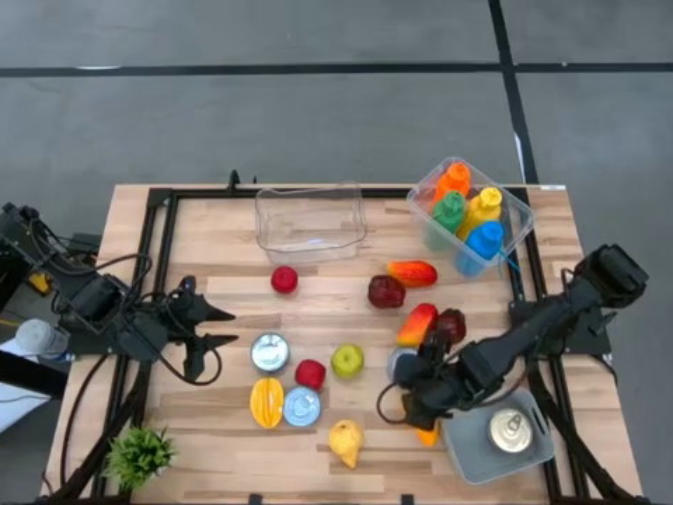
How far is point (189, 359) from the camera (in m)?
0.72
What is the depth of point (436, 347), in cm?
84.1
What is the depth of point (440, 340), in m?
0.85
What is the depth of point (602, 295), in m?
0.62
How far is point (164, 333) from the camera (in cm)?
72.0
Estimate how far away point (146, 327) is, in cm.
64.3
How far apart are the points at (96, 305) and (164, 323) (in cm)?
10.7
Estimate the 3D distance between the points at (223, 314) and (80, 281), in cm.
23.9
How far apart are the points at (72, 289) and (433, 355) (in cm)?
62.7
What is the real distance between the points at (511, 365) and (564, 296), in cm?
12.5
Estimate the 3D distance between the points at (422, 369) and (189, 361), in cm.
39.7
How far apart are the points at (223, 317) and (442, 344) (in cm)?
41.3
